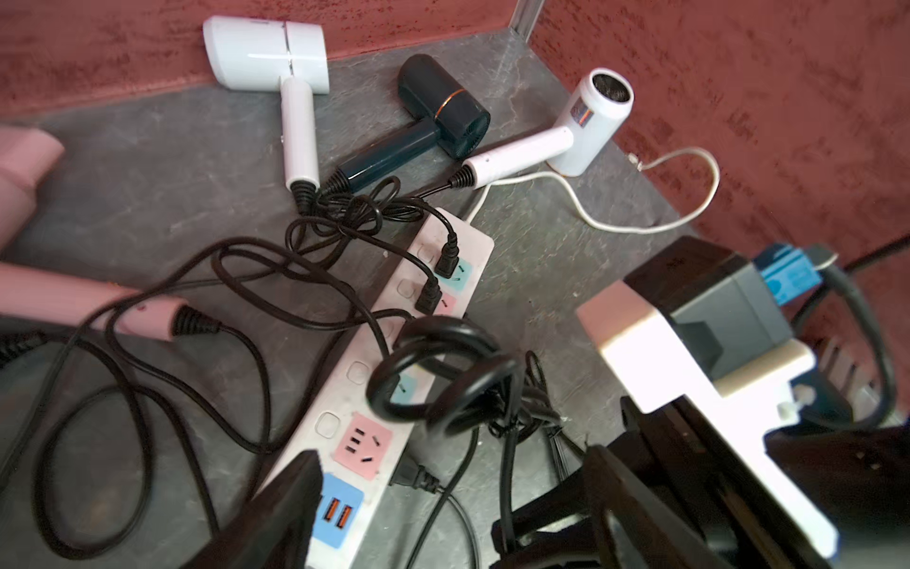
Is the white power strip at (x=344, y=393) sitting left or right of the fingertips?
Left.
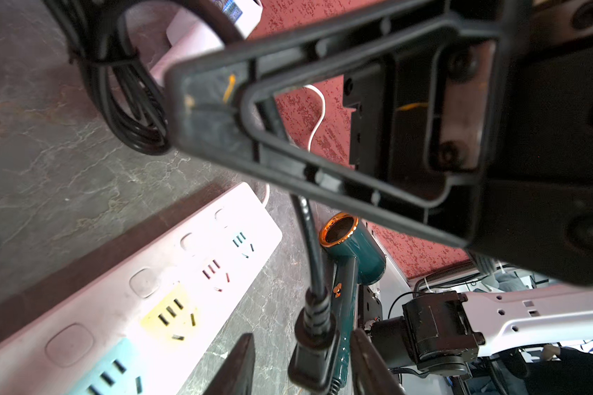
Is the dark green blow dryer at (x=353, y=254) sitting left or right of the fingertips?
Right.
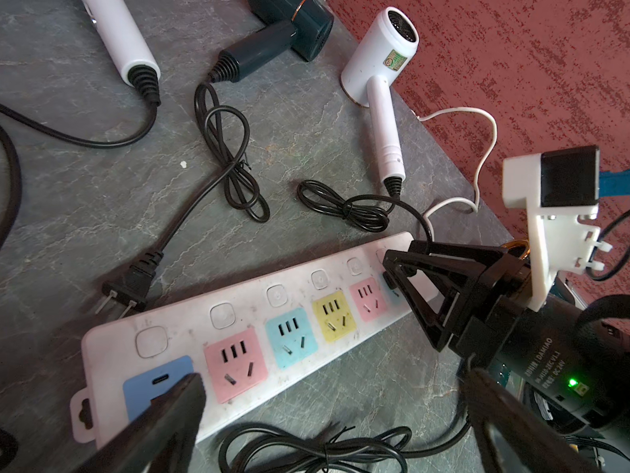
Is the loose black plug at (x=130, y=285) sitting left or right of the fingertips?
Left.
